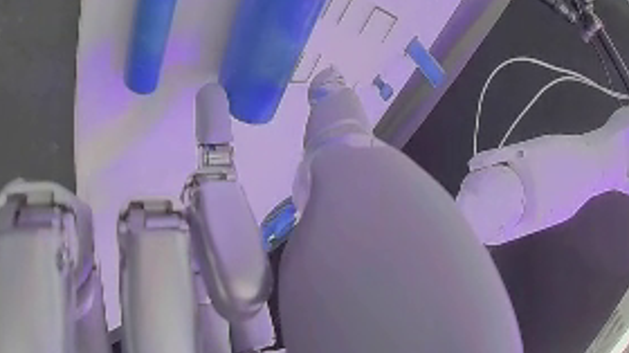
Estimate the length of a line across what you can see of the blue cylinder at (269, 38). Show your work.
Real span ≈ 3.0 cm
Opposite edges: (232, 26), (302, 49)
Apparent span = sqrt((302 - 232)^2 + (49 - 26)^2) = 74 px
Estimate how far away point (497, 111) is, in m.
0.644
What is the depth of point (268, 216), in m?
0.365
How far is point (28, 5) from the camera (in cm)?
7.2
